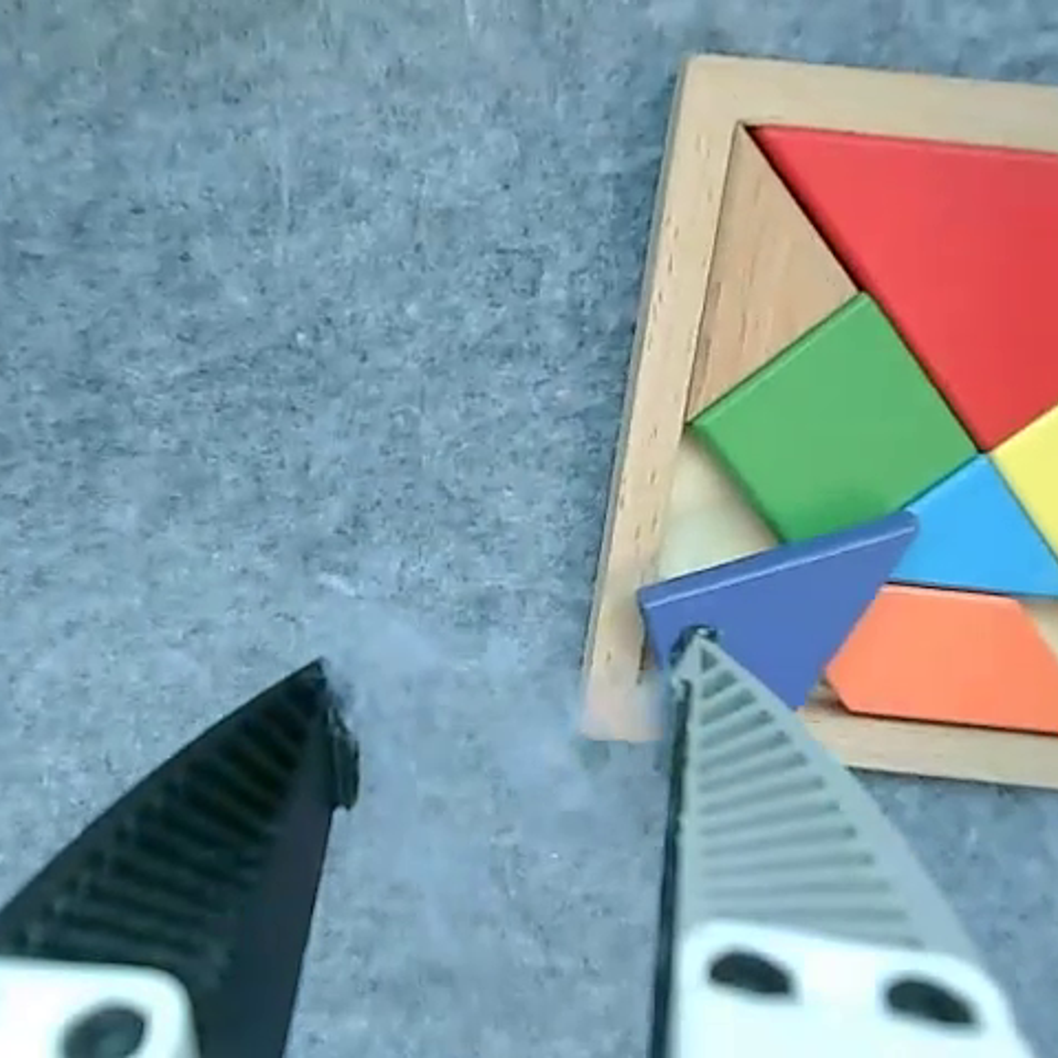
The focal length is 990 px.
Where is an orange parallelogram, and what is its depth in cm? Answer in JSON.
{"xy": [955, 664], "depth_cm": 17.9}
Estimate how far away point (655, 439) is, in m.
0.17
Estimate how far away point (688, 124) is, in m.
0.16
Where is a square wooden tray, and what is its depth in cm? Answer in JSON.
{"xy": [662, 333], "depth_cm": 16.7}
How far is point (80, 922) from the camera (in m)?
0.08
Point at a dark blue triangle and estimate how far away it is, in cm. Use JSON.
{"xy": [794, 607], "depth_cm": 16.9}
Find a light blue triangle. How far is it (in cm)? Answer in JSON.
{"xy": [988, 545], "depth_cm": 17.3}
